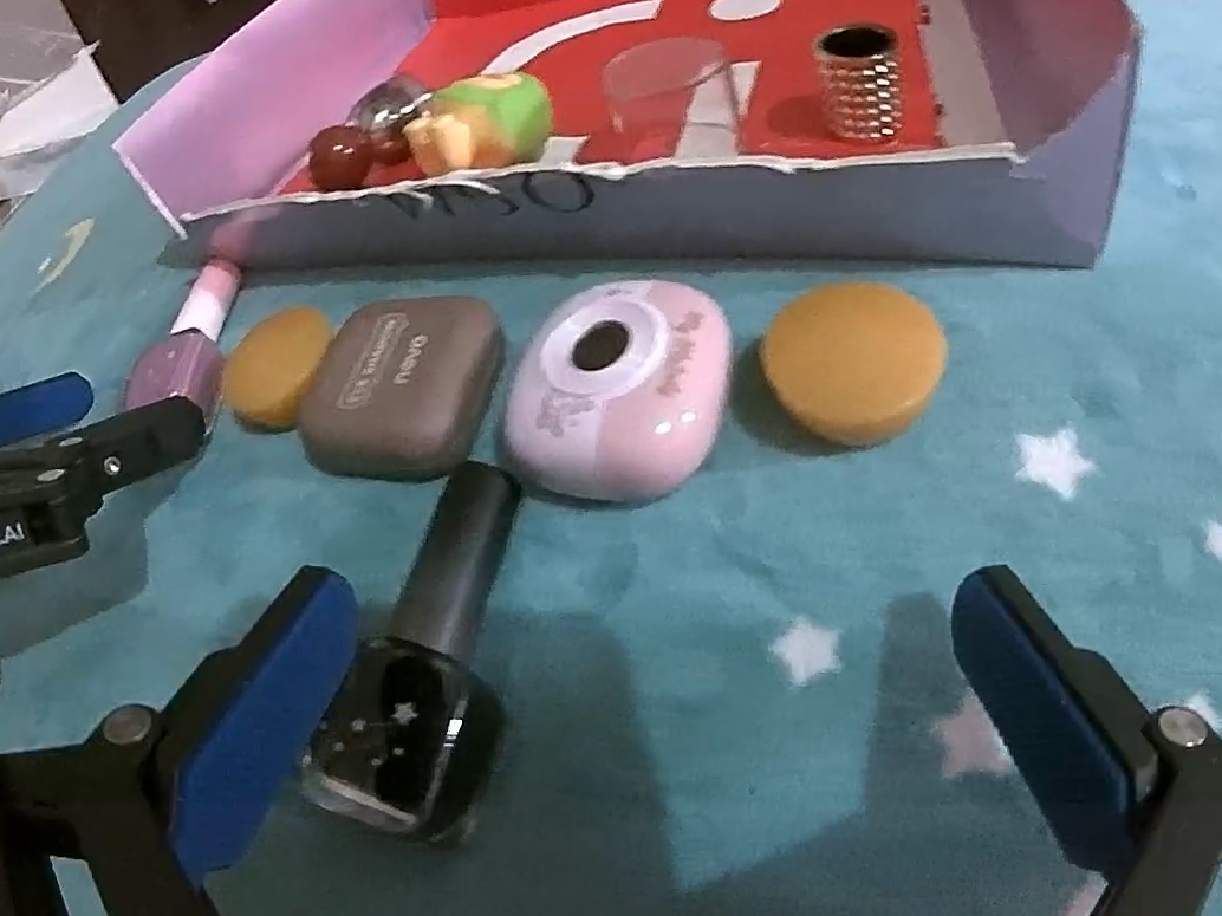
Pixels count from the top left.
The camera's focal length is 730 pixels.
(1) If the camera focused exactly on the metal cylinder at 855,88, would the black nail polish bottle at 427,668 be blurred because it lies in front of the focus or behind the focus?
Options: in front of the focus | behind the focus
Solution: in front of the focus
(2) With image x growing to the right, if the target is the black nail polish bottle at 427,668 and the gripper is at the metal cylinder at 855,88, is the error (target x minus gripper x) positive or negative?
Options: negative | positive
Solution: negative
